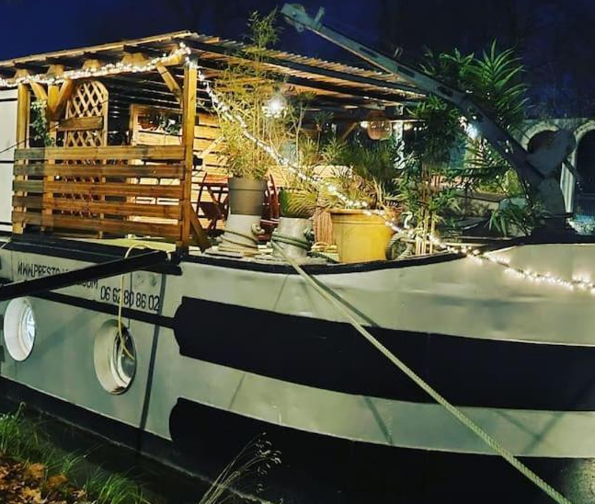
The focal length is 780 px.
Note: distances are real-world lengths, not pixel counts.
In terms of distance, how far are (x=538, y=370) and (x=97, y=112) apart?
7.76 m

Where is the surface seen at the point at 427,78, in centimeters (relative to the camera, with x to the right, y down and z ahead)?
(112, -150, 666)

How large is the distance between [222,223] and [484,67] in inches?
192

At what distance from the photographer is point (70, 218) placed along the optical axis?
9366mm

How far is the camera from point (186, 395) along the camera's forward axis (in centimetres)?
706

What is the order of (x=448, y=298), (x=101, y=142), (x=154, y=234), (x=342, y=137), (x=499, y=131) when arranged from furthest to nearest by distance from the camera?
(x=342, y=137) > (x=101, y=142) > (x=154, y=234) > (x=499, y=131) > (x=448, y=298)

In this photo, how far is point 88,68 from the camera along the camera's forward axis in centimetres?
910

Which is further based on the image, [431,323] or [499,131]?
[499,131]

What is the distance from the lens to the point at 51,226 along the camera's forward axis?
980cm

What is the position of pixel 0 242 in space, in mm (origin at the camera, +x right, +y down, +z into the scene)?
(-3774, -126, 10208)

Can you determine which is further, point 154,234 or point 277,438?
point 154,234

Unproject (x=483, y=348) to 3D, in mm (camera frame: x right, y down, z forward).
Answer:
(1284, 663, 5324)

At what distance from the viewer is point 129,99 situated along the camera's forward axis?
40.7 feet

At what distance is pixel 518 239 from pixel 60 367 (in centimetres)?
568

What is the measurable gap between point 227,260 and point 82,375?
9.20 ft

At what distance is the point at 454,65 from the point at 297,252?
221 centimetres

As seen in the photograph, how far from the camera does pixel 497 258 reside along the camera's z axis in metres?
5.28

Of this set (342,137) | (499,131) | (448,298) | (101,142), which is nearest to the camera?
(448,298)

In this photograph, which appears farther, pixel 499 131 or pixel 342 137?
pixel 342 137

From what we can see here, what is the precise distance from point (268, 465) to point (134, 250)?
110 inches

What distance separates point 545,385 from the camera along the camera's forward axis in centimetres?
518

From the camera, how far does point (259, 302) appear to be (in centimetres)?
640

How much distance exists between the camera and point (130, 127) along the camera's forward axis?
1274 centimetres
